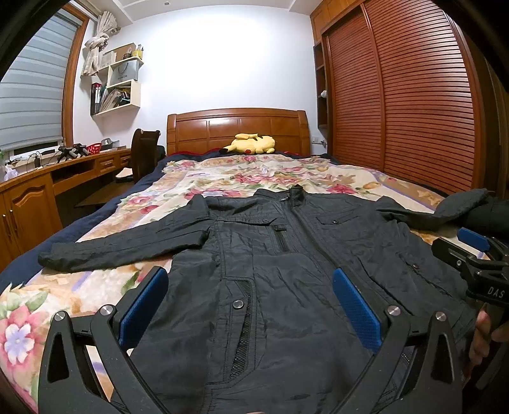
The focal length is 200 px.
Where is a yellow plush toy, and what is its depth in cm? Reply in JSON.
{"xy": [251, 144], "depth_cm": 151.2}
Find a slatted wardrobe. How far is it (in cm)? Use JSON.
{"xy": [398, 96], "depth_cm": 68.8}
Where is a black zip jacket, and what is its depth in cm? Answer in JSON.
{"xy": [286, 255], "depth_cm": 29.4}
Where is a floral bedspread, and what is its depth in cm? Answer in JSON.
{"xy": [223, 178], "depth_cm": 90.8}
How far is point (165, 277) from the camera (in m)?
0.106
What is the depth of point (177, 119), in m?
1.578
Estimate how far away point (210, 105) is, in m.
1.600
